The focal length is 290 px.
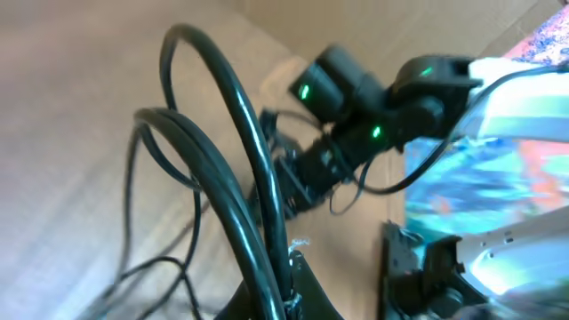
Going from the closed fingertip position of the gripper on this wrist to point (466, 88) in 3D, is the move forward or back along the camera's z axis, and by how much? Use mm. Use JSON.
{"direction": "forward", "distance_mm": 145}

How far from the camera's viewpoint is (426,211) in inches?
44.45

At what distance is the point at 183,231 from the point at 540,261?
43.0cm

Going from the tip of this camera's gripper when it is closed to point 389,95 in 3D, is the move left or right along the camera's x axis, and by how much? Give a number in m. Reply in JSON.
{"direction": "right", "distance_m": 0.103}

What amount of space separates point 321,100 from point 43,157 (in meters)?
0.37

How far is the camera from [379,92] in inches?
11.80

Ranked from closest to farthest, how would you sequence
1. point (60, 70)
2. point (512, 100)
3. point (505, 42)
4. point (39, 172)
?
point (512, 100) → point (39, 172) → point (60, 70) → point (505, 42)

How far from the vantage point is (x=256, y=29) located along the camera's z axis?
830 mm

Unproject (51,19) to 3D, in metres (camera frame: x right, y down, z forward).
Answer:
(-0.420, -0.254, 0.513)

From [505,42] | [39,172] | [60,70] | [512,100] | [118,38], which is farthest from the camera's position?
[505,42]

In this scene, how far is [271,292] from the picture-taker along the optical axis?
6.4 cm

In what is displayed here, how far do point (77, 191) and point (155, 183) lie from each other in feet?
0.31

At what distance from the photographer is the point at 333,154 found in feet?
1.05

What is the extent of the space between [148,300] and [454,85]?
0.40 meters

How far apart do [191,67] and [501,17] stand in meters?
0.70

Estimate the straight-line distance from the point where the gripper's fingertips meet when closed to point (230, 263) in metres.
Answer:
0.35

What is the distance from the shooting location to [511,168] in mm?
898

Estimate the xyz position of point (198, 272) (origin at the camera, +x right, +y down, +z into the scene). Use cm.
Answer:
(-11.6, 15.0, 38.6)

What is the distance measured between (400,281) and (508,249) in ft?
0.56

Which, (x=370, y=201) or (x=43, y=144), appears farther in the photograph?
(x=370, y=201)

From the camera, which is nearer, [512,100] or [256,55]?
[512,100]

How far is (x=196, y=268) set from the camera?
387 millimetres

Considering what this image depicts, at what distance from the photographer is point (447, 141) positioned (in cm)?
27.1

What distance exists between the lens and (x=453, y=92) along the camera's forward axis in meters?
0.25

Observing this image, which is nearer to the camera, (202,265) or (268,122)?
(268,122)

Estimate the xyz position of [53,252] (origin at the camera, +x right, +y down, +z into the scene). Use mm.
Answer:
(-264, 105, 326)

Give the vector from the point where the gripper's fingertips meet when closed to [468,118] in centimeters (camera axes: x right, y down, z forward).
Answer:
(16.5, -7.1, 16.1)
